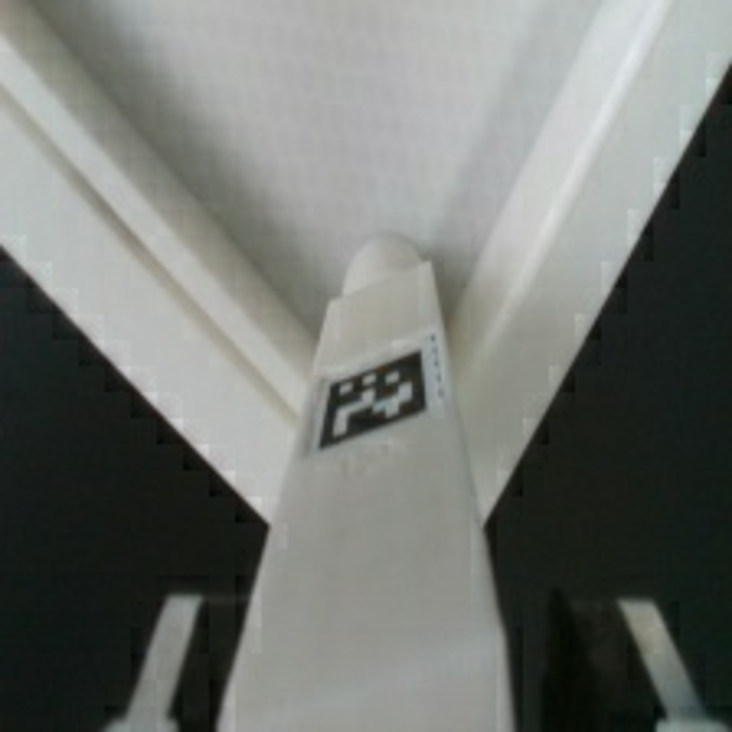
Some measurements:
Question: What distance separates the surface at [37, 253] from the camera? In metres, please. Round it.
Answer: 0.15 metres

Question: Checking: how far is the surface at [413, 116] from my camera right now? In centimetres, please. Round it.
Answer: 17 centimetres

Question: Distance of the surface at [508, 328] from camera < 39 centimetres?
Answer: yes

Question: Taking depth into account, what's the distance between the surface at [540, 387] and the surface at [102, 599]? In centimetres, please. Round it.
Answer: 17 centimetres

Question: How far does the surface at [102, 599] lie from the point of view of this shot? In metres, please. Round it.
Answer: 0.20 metres

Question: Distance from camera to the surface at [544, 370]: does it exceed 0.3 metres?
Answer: no

